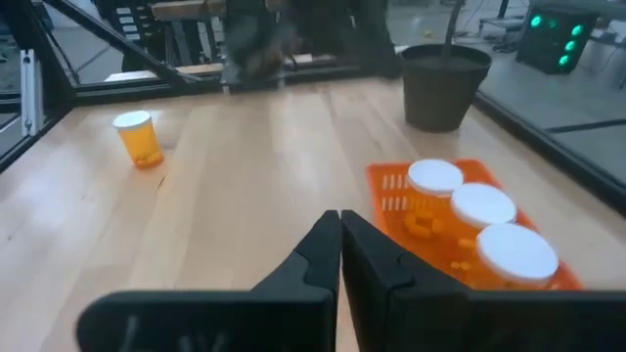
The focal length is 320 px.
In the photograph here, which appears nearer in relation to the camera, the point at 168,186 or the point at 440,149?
the point at 168,186

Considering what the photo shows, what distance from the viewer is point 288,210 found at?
341 millimetres

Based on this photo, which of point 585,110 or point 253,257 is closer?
point 253,257

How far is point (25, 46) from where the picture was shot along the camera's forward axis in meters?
0.523

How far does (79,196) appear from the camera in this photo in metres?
0.377

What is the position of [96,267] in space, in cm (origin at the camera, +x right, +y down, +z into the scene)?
(-20.0, 8.5, 29.0)

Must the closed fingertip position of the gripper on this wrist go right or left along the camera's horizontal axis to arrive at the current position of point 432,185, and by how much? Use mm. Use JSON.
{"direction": "right", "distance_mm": 92}

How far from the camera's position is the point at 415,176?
0.917ft

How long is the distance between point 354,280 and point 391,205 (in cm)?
23.5

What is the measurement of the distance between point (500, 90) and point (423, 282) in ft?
10.096

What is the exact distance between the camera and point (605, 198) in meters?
0.322

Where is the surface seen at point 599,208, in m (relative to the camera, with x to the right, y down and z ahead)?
(0.291, 0.034, 0.319)

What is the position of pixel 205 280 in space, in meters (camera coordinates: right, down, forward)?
(-0.093, 0.091, 0.274)

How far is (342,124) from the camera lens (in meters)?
0.488

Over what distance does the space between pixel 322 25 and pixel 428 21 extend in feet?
14.939

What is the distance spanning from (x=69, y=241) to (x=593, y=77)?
3.733 metres

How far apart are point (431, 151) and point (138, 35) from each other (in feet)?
6.194

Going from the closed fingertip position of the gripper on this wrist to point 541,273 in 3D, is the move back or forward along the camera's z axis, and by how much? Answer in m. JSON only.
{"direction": "forward", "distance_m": 0.083}

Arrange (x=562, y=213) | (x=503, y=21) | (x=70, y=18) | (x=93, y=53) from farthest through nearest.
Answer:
(x=503, y=21), (x=93, y=53), (x=70, y=18), (x=562, y=213)

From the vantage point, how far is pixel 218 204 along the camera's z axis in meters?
0.353

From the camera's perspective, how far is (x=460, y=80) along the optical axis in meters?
0.403

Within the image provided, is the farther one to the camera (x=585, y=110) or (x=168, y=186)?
(x=585, y=110)

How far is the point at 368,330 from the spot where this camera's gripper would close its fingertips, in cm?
3.9

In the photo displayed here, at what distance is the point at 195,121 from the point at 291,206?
0.271 m

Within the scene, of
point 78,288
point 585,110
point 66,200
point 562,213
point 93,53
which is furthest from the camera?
point 93,53

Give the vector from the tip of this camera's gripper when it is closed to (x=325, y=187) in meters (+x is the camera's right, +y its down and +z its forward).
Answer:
(0.004, -0.005, 0.261)

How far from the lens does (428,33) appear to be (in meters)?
3.593
